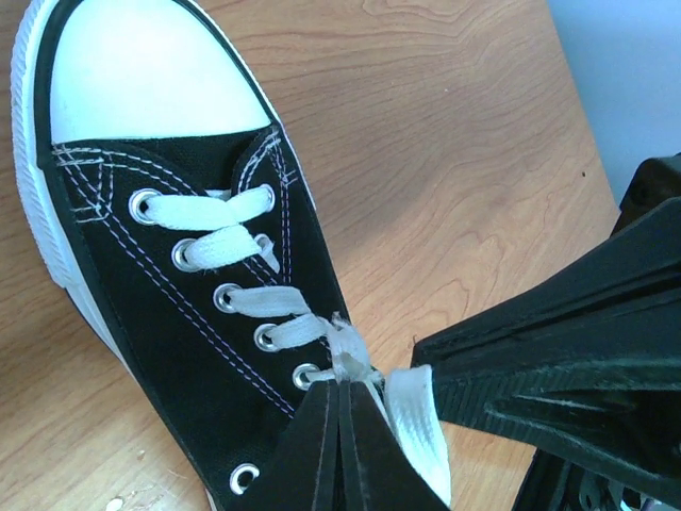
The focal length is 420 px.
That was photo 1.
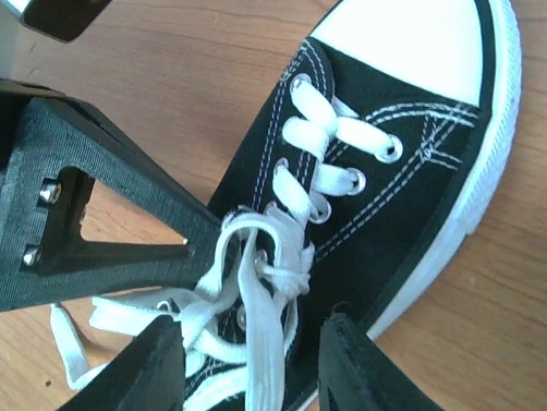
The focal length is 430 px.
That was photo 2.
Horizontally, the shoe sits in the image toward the right.
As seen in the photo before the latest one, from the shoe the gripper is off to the right.
